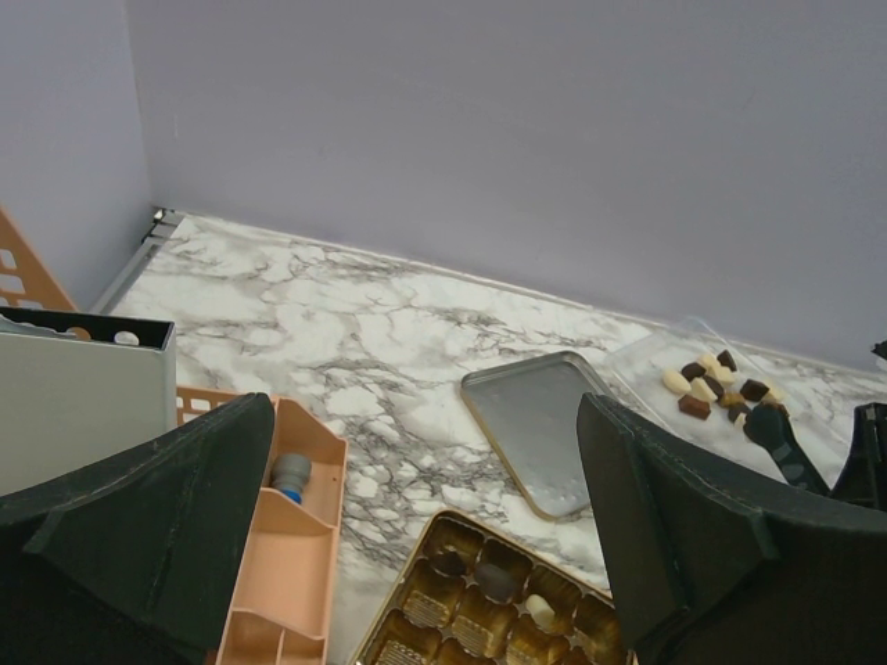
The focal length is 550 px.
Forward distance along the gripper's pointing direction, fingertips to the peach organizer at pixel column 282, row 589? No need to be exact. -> Approx. 3 centimeters.
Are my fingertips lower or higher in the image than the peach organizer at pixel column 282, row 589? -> The fingertips are higher in the image.
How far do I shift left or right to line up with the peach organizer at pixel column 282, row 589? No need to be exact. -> That's 11 centimeters to the left.
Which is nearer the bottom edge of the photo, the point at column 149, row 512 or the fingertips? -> The point at column 149, row 512 is closer to the bottom edge than the fingertips.
